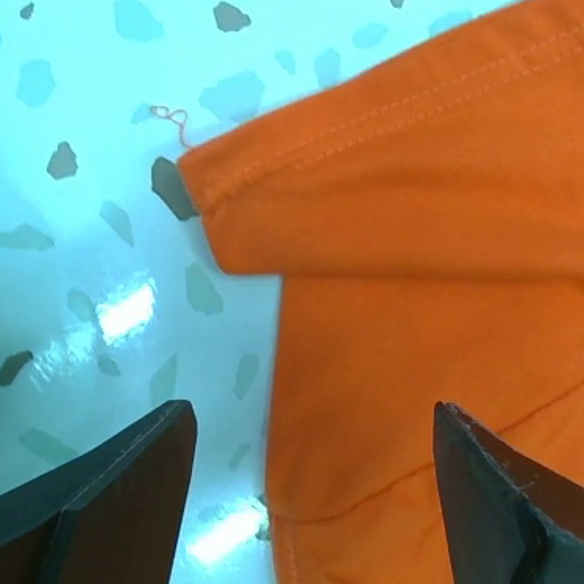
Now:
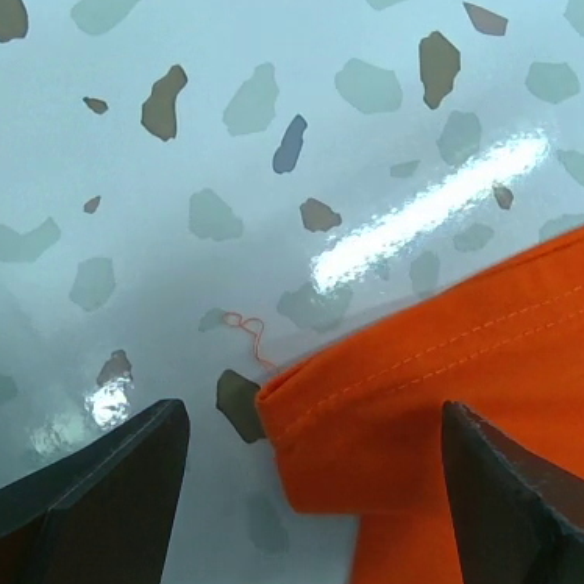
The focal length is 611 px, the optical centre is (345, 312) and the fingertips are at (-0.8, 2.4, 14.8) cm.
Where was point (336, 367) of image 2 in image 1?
[252, 150]
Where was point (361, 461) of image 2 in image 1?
[277, 228]
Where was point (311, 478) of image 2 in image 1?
[236, 244]
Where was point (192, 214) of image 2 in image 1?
[118, 18]
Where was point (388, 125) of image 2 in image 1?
out of view
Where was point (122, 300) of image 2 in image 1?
[62, 97]
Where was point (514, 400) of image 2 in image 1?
[409, 176]
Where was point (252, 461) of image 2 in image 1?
[186, 236]
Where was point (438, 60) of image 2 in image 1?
out of view
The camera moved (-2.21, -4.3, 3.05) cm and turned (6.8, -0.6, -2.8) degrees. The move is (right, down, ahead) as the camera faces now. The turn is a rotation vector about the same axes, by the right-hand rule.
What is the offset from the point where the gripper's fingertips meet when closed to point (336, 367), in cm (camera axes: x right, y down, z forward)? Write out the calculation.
Match in image 1: (252, 150)
Lens distortion: small
Without the rotation = (252, 150) rotated by (-6.8, 0.6, 2.8) degrees = (267, 222)
Disparity in y = 222 - 367 = -145 px
Pixels from centre = 222 - 312 = -90 px
Depth = (focal length × move down - pixels from centre × move ahead) / disparity = (611 × (-4.3) - (-90) × 3.05) / (-145) = (-2627.3 - (-274.5)) / (-145) = -2352.8 / (-145) = 16.2 cm
Right of the camera = (x - centre x) × depth / focal length = (336 - 345) × 16.2 / 611 = -0.2 cm
Down from the camera = (y - centre y) × depth / focal length = (367 - 312) × 16.2 / 611 = 1.5 cm
From the fingertips = (right, down, depth) - fingertips = (-0.2, 1.5, 16.2) - (-0.8, 2.4, 14.8) = (0.6, -0.9, 1.4) cm
Between the fingers? no
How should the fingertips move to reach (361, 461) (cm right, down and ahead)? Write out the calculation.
Match in image 1: (277, 228)
Lens distortion: small
Without the rotation = (277, 228) rotated by (-6.8, 0.6, 2.8) degrees = (286, 298)
Disparity in y = 298 - 461 = -163 px
Pixels from centre = 298 - 312 = -14 px
Depth = (focal length × move down - pixels from centre × move ahead) / disparity = (611 × (-4.3) - (-14) × 3.05) / (-163) = (-2627.3 - (-42.7)) / (-163) = -2584.6 / (-163) = 15.9 cm
Right of the camera = (x - centre x) × depth / focal length = (361 - 345) × 15.9 / 611 = 0.4 cm
Down from the camera = (y - centre y) × depth / focal length = (461 - 312) × 15.9 / 611 = 3.9 cm
From the fingertips = (right, down, depth) - fingertips = (0.4, 3.9, 15.9) - (-0.8, 2.4, 14.8) = (1.2, 1.5, 1.1) cm
Between the fingers? maybe
